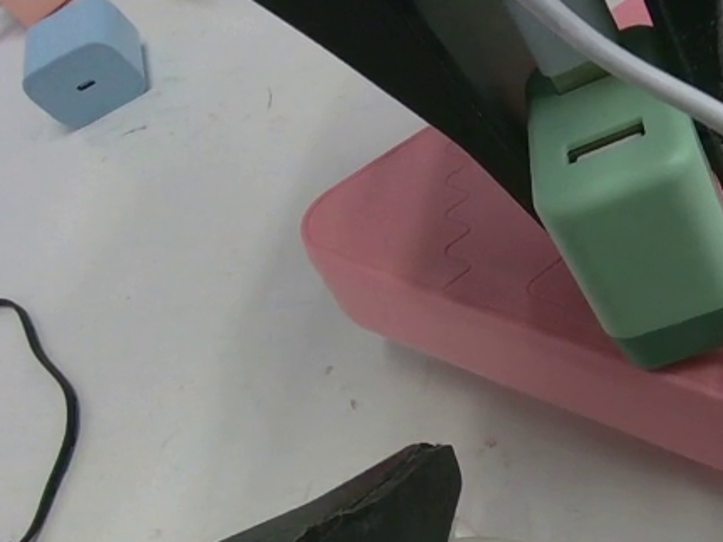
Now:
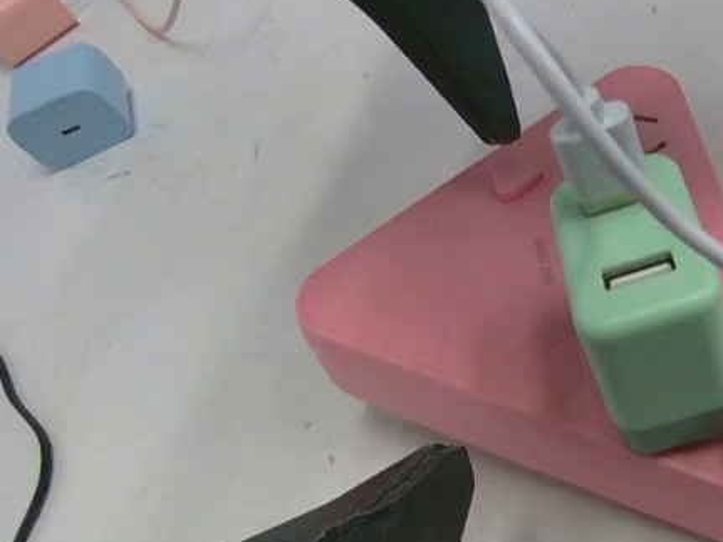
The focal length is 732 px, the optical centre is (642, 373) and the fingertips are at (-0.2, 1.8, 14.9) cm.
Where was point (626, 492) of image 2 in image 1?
[635, 420]
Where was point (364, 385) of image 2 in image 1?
[375, 316]
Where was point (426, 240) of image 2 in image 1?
[430, 162]
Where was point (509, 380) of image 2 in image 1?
[510, 296]
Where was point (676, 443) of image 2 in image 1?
[680, 357]
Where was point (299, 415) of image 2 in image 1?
[320, 360]
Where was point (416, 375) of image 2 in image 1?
[418, 296]
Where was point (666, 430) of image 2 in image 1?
[663, 338]
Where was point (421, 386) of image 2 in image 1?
[425, 310]
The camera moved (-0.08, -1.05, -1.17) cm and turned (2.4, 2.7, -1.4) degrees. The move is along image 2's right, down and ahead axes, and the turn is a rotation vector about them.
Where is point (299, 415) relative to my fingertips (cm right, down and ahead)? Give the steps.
Match in image 1: (320, 360)
Lens distortion: small
Corrected for the turn = (320, 360) rotated by (-2.4, -2.7, 1.4) degrees = (278, 382)
Parallax in y = 382 - 415 = -33 px
Pixels from centre = 382 - 373 = 9 px
Depth = (focal length × move down - pixels from centre × move ahead) / parallax = (732 × (-1.05) - 9 × (-1.17)) / (-33) = (-768.6 - (-10.53)) / (-33) = -758.07 / (-33) = 23.0 cm
Right of the camera = (x - centre x) × depth / focal length = (299 - 642) × 23.0 / 732 = -10.8 cm
Down from the camera = (y - centre y) × depth / focal length = (415 - 373) × 23.0 / 732 = 1.3 cm
From the fingertips = (right, down, depth) - fingertips = (-10.8, 1.3, 23.0) - (-0.2, 1.8, 14.9) = (-10.6, -0.5, 8.1) cm
Would the fingertips close on that exact spot? no
